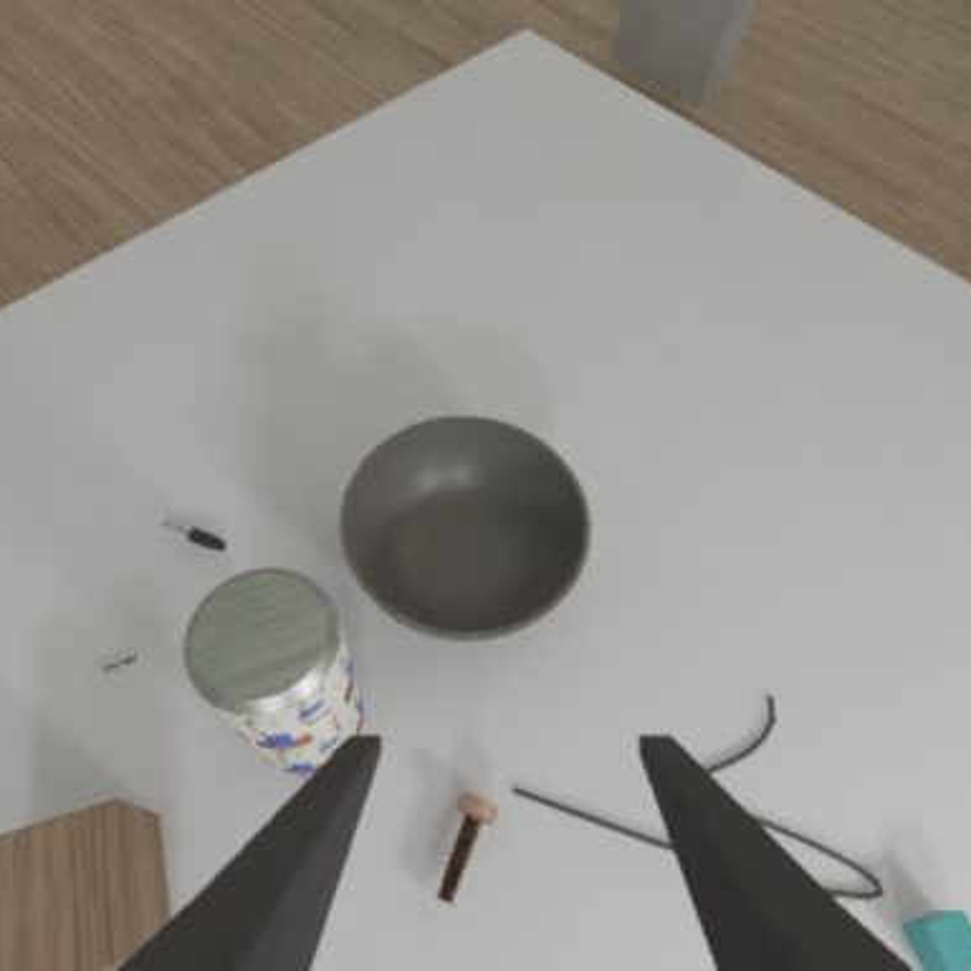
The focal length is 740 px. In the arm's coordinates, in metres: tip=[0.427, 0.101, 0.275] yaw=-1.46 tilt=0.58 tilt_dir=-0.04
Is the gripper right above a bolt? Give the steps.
Bolt: pixel (464, 843)
Spot straight below the gripper: (457, 851)
Offset right in the image: about 0.002 m
Offset up in the image: about 0.004 m
Image right, in the arm's axes = (cos(yaw), sin(yaw)) = (cos(-1.46), sin(-1.46)) = (0.111, -0.994)
Image up, in the arm's axes = (-sin(yaw), cos(yaw)) = (0.994, 0.111)
Move = offset right * image right + offset up * image up = 0.002 * (0.111, -0.994) + 0.004 * (0.994, 0.111) = (0.004, -0.002) m
New position = tip + move = (0.427, 0.101) + (0.004, -0.002) = (0.431, 0.099) m
Length of the move = sqrt(0.004^2 + (-0.002)^2) = 0.004 m
Lined up (within 0.02 m)? 0.004 < 0.02, so yes
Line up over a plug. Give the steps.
Plug: pixel (198, 537)
Spot straight below the gripper: (457, 851)
Offset right in the image: about -0.146 m
Offset up in the image: about 0.153 m
Image right, in the arm's axes = (cos(yaw), sin(yaw)) = (cos(-1.46), sin(-1.46)) = (0.111, -0.994)
Image up, in the arm's axes = (-sin(yaw), cos(yaw)) = (0.994, 0.111)
Move = offset right * image right + offset up * image up = -0.146 * (0.111, -0.994) + 0.153 * (0.994, 0.111) = (0.136, 0.162) m
New position = tip + move = (0.427, 0.101) + (0.136, 0.162) = (0.563, 0.263) m
Length of the move = sqrt(0.136^2 + 0.162^2) = 0.212 m
Already lined up (within 0.02 m)? 0.212 >= 0.02, so no
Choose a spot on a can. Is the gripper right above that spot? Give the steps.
Can: pixel (276, 666)
Spot straight below the gripper: (457, 851)
Offset right in the image: about -0.066 m
Offset up in the image: about 0.047 m
Image right, in the arm's axes = (cos(yaw), sin(yaw)) = (cos(-1.46), sin(-1.46)) = (0.111, -0.994)
Image up, in the arm's axes = (-sin(yaw), cos(yaw)) = (0.994, 0.111)
Move = offset right * image right + offset up * image up = -0.066 * (0.111, -0.994) + 0.047 * (0.994, 0.111) = (0.039, 0.071) m
New position = tip + move = (0.427, 0.101) + (0.039, 0.071) = (0.466, 0.172) m
Length of the move = sqrt(0.039^2 + 0.071^2) = 0.081 m
Lined up (within 0.02 m)? 0.081 >= 0.02, so no
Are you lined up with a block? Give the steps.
Block: pixel (64, 891)
Spot straight below the gripper: (457, 851)
Offset right in the image: about -0.149 m
Offset up in the image: about -0.019 m
Image right, in the arm's axes = (cos(yaw), sin(yaw)) = (cos(-1.46), sin(-1.46)) = (0.111, -0.994)
Image up, in the arm's axes = (-sin(yaw), cos(yaw)) = (0.994, 0.111)
Move = offset right * image right + offset up * image up = -0.149 * (0.111, -0.994) + (-0.019) * (0.994, 0.111) = (-0.035, 0.146) m
New position = tip + move = (0.427, 0.101) + (-0.035, 0.146) = (0.392, 0.247) m
Length of the move = sqrt((-0.035)^2 + 0.146^2) = 0.150 m
Lined up (within 0.02 m)? 0.150 >= 0.02, so no
